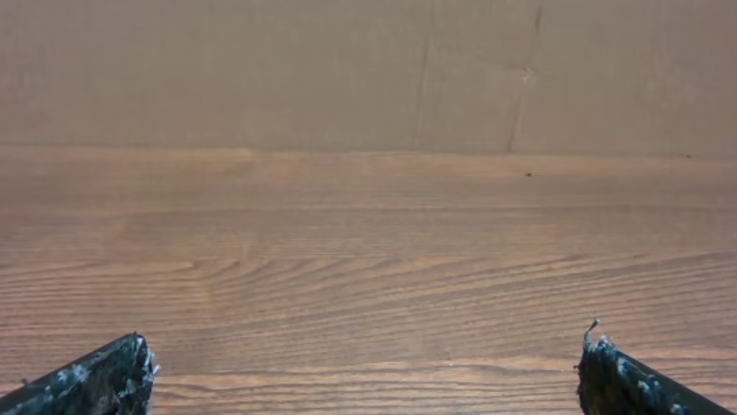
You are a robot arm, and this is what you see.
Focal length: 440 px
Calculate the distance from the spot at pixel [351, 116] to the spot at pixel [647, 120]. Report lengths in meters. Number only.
0.449
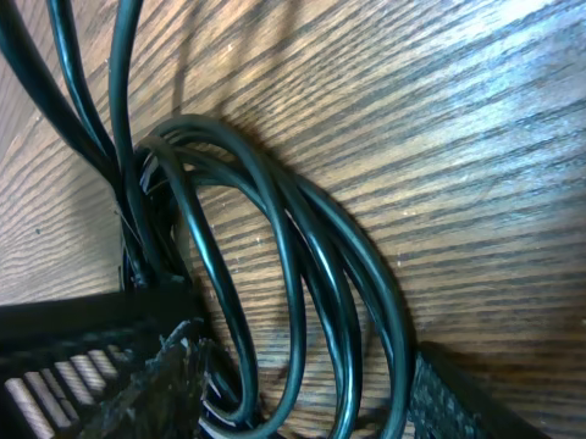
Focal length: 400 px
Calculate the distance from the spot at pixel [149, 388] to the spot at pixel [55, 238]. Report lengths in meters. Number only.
0.196
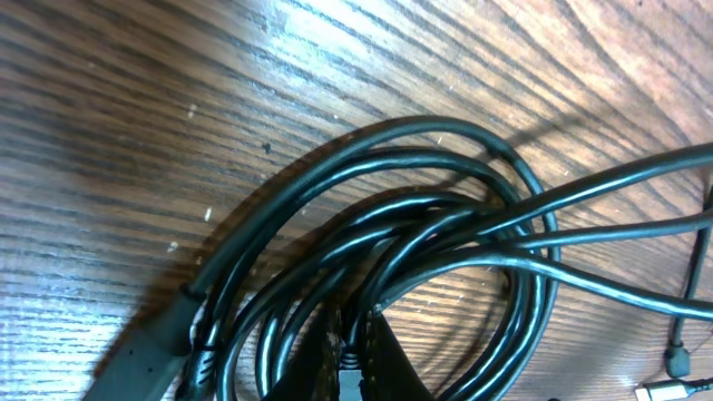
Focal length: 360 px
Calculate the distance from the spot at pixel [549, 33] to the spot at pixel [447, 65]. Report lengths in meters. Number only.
0.033
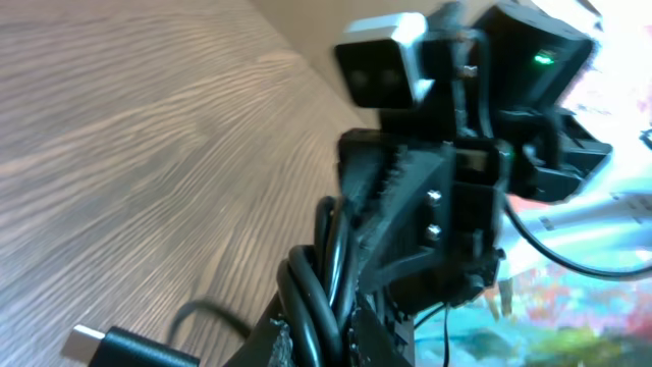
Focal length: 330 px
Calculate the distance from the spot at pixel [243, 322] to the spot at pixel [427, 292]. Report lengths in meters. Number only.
0.211
